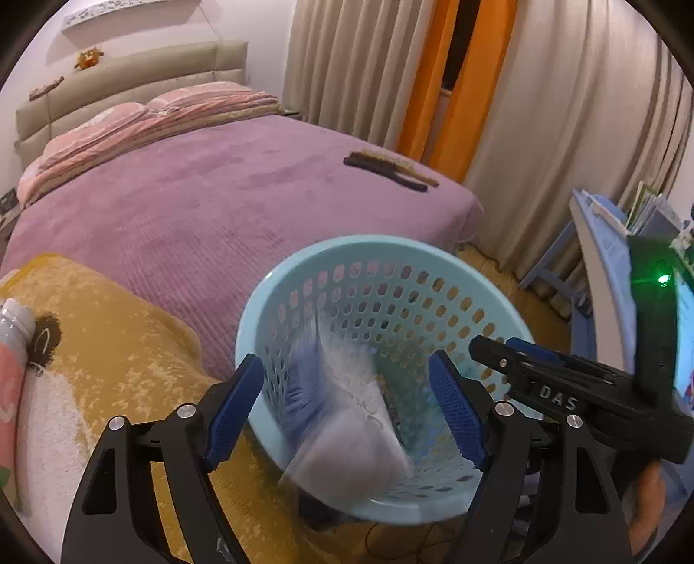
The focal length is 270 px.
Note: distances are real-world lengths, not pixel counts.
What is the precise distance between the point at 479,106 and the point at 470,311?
1.512 meters

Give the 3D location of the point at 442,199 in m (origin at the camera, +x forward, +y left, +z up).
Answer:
(0.833, -0.323, 0.301)

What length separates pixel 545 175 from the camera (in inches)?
42.96

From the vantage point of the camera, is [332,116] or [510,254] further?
[332,116]

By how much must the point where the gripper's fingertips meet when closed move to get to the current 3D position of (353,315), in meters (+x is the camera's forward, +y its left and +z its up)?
(0.214, -0.009, 0.000)

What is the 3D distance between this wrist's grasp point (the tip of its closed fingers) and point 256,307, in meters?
0.093

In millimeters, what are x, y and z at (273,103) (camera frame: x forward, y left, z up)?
(1424, 488, 1231)

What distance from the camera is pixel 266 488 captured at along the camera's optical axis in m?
0.104

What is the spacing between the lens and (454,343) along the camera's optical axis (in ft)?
1.035

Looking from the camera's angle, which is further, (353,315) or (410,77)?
(410,77)

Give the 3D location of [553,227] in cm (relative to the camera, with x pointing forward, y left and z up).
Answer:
(118.5, -120.1, 35.8)

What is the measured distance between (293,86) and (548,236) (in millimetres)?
2349

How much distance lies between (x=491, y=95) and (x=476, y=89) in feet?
0.305

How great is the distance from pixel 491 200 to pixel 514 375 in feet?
5.318

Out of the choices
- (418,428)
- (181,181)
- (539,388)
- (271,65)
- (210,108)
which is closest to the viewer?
(539,388)

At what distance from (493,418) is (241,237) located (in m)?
0.529

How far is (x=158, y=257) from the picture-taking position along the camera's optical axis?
43.0 centimetres

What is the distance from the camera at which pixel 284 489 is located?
115 mm

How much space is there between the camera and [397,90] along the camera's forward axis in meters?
1.377

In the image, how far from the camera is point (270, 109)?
55.60 inches

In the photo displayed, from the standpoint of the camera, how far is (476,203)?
1.024 meters

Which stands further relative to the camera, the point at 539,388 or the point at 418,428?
the point at 418,428

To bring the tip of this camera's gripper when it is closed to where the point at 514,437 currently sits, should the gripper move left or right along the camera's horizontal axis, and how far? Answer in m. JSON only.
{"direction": "right", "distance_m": 0.049}

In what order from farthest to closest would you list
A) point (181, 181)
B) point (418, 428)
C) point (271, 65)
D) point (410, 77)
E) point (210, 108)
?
point (271, 65) → point (410, 77) → point (210, 108) → point (181, 181) → point (418, 428)

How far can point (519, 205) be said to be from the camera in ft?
4.255

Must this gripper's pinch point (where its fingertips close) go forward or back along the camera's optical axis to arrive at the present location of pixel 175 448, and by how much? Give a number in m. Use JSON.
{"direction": "back", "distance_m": 0.077}

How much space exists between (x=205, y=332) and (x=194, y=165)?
705 mm
